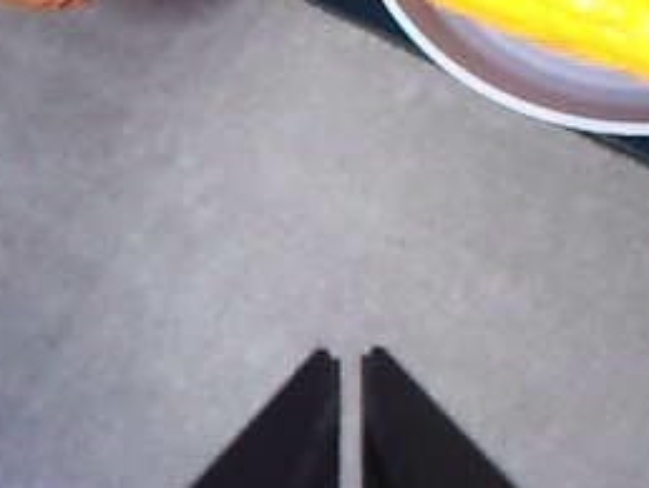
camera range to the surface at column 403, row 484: 9 centimeters
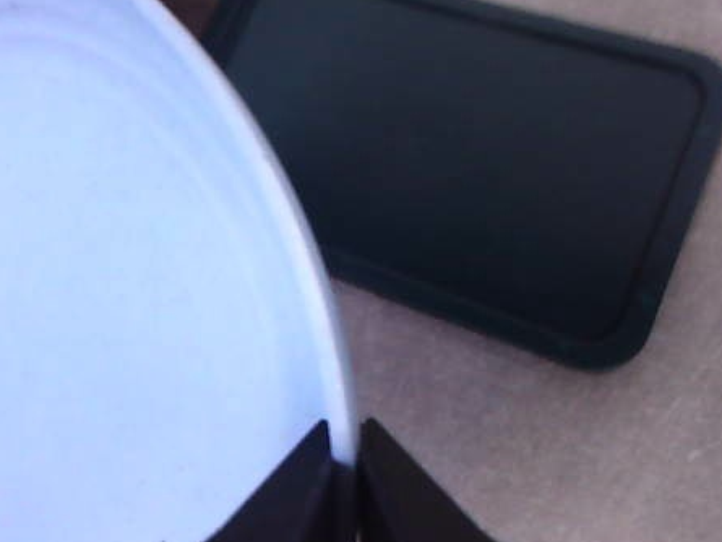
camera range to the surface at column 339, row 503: 10 centimeters
